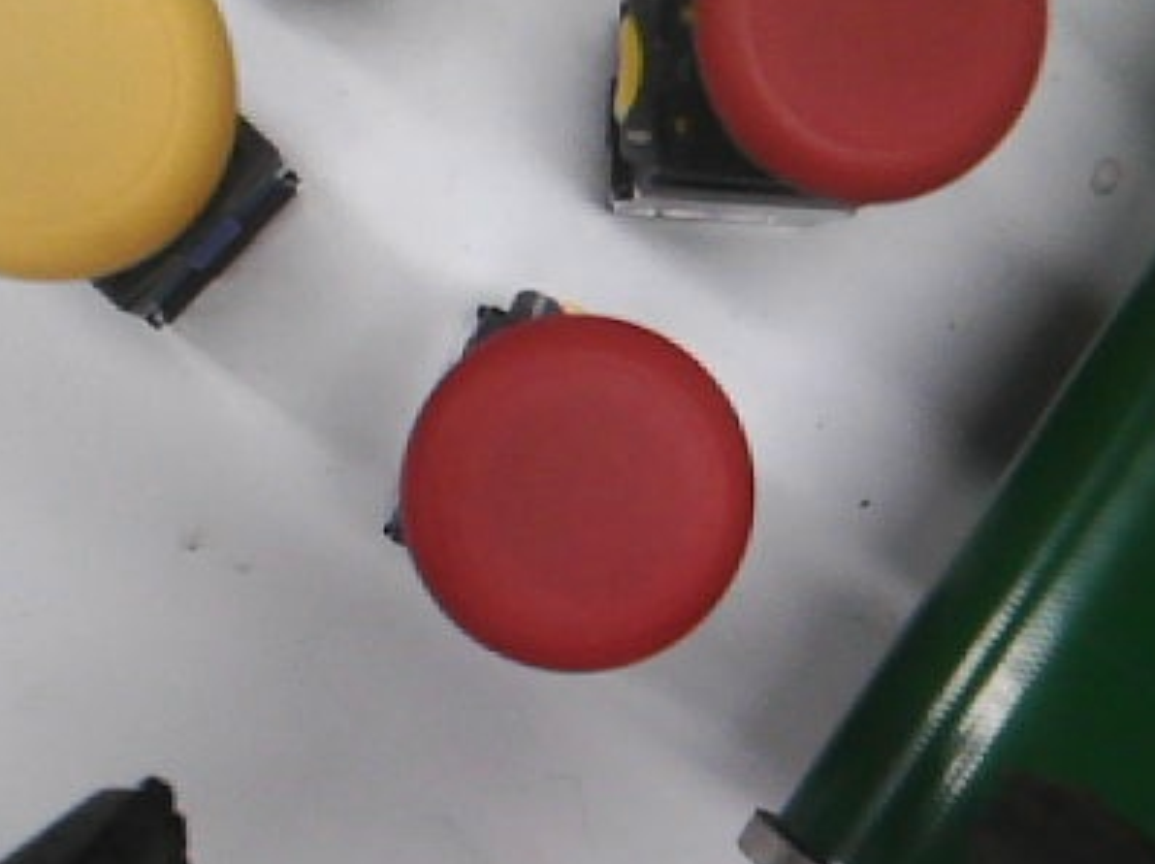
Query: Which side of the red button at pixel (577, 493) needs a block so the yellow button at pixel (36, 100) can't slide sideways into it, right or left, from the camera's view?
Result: left
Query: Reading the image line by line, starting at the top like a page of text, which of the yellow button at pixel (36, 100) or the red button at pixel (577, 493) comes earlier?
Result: the yellow button
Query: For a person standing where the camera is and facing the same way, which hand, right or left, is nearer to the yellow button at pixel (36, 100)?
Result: left
